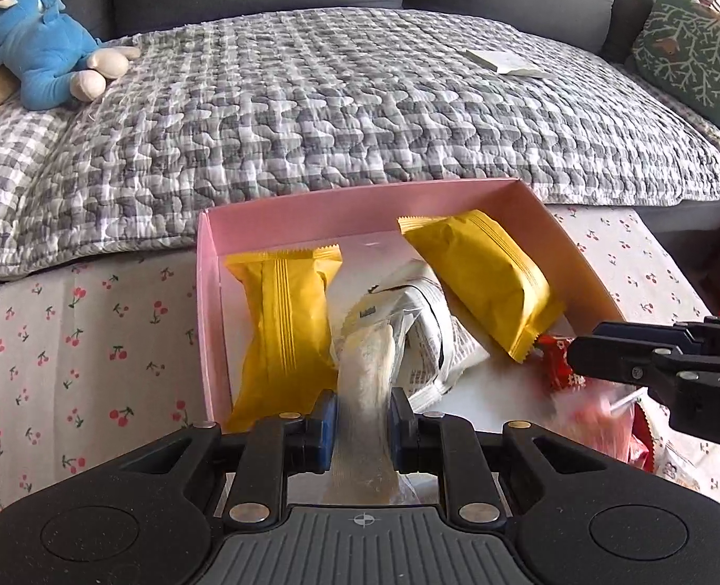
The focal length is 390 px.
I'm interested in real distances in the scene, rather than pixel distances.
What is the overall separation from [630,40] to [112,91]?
3.861 feet

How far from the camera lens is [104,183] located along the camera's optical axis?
26.3 centimetres

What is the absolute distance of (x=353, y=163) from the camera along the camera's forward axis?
0.301 meters

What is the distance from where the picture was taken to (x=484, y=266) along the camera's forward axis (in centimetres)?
24.0

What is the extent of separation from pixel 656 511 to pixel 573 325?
0.243 metres

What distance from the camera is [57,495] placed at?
5.1 centimetres

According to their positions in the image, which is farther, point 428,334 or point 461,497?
point 428,334

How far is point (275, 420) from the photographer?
96 mm

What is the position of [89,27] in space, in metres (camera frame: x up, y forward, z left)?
(0.487, 0.460, 0.493)

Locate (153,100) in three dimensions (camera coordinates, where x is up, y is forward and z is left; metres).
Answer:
(0.194, 0.320, 0.206)

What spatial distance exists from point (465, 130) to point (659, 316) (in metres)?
0.248

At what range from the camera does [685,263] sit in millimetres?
610

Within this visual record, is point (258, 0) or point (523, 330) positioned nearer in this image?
point (523, 330)

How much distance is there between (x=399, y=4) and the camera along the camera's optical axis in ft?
2.112

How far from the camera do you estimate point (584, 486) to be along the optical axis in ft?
0.192

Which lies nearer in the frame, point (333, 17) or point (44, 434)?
point (44, 434)

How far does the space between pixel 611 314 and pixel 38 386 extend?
40.0 centimetres

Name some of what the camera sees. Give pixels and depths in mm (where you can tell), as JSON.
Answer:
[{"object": "white printed pack", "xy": [428, 330], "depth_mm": 193}, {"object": "yellow pack", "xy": [284, 330], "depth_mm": 192}, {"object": "clear pale snack pack", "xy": [365, 387]}, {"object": "pink box", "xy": [213, 277]}, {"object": "cherry tablecloth", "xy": [50, 335], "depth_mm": 225}]
